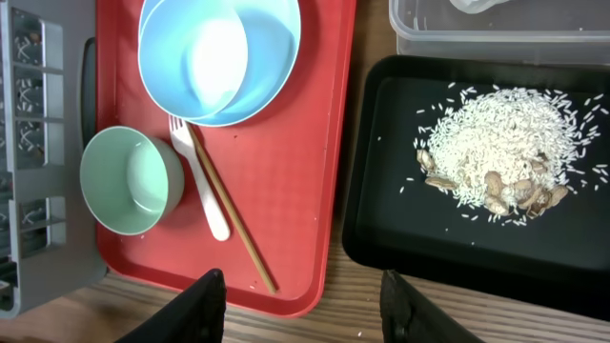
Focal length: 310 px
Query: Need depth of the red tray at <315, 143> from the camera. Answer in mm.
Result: 319 millimetres
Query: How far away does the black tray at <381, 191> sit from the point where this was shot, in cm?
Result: 30.6 centimetres
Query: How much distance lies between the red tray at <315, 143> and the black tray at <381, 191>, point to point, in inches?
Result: 3.2 inches
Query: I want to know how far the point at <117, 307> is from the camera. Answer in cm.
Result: 41.9 centimetres
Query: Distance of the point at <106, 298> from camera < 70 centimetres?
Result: yes
